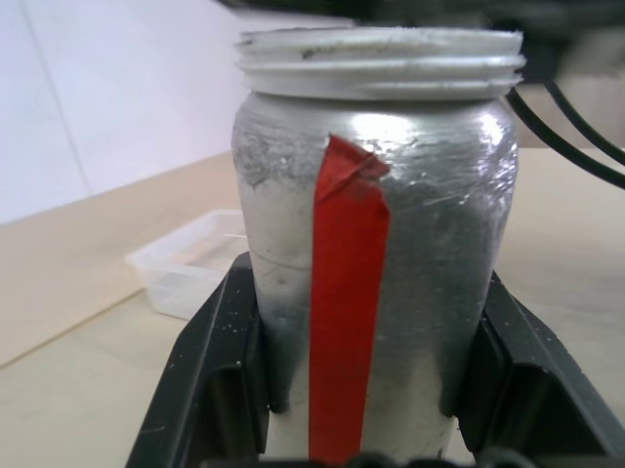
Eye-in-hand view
How far does the spot at (x=364, y=429) lie from the point of view of this shot?

about 0.067 meters

How far does the spot at (x=458, y=384) lie from the point of view of this shot?

about 0.070 meters

How far does the spot at (x=52, y=58) lie from the point of view of this shot?

about 0.549 meters

How far does the spot at (x=46, y=49) lie from the point of view of this shot?

about 0.543 meters

